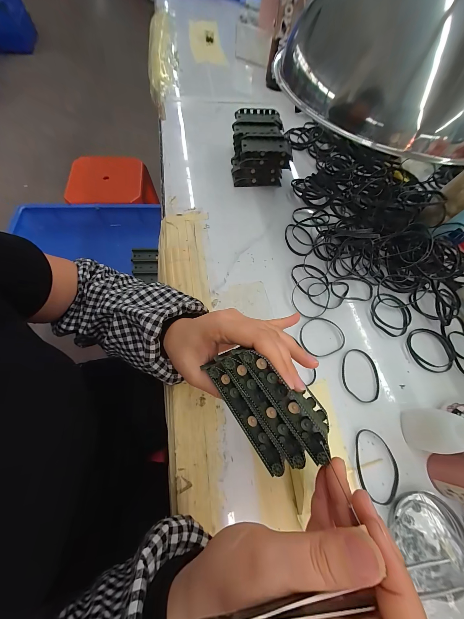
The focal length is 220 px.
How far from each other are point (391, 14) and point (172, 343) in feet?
1.202

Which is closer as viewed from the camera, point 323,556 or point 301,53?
point 323,556

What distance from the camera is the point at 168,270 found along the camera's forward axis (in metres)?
0.338

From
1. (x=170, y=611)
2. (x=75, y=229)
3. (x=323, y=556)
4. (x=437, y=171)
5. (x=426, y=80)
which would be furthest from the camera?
(x=75, y=229)

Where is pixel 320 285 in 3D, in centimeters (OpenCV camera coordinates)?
(14.1, -3.8, 35.4)

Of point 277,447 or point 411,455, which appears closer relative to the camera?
point 277,447

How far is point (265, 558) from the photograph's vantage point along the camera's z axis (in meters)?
0.113

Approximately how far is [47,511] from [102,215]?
0.714m

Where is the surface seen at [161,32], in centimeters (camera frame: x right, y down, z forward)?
(-21.1, -83.3, 66.9)

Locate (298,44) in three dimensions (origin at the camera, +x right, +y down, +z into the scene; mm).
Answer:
(74, -293, 246)

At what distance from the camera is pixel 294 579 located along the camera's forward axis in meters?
0.106

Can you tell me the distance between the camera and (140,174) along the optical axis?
38.73 inches

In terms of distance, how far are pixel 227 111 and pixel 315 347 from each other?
0.649 meters

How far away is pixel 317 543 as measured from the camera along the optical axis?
0.367 feet

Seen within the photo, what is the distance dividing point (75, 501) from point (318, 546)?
1.218ft

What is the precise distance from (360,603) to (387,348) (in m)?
0.282

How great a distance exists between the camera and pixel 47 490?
1.018 ft

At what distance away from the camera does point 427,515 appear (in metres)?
0.235

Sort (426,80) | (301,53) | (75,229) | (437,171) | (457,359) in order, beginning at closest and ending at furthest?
(426,80), (301,53), (457,359), (437,171), (75,229)

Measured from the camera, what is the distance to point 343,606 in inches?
3.99

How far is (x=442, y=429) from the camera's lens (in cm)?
22.8

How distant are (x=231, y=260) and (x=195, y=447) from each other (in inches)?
10.35
